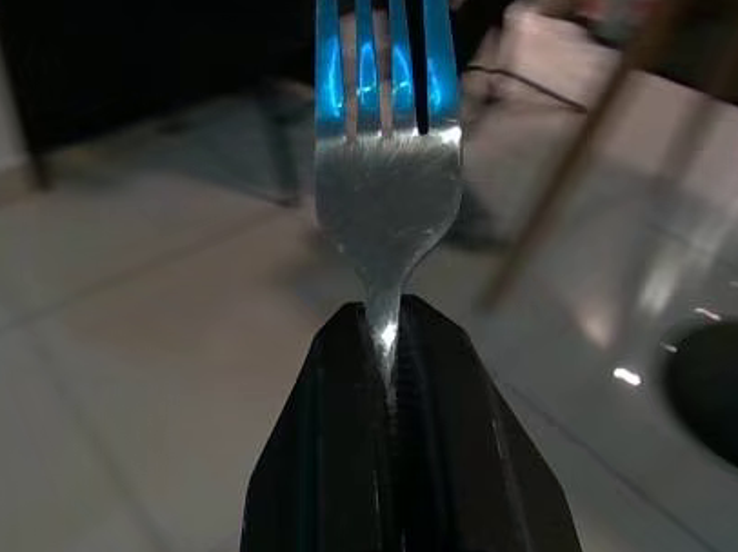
What is the depth value of the metal fork near (386,149), in centimeters? Format: JSON
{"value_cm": 11.5}
I'd like the distance from the camera to the spot at pixel (404,75). Give it in centimeters. Format: JSON
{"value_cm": 11.9}
What's the camera's distance to the spot at pixel (673,411), in centimeters? Format: JSON
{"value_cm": 111.7}
Estimate how far the spot at pixel (402,451) lies from the metal fork near (386,149) in the physical scene. Give it in centimeters. Format: JSON
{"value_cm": 5.1}
how far away is the spot at pixel (293,442) from the camera in this shot
Give it in centimeters. Format: JSON
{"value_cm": 7.8}
Compute the norm of the vector from the spot at pixel (357,89) to the spot at pixel (333,59). Give it in centimeters. Format: JSON
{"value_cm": 0.9}
So which is further, the spot at pixel (435,60) or the spot at pixel (402,451)? Format: JSON
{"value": "spot at pixel (435,60)"}
How far is the spot at pixel (357,89) from me, looking through this camera, in centimeters? Format: JSON
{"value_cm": 12.2}
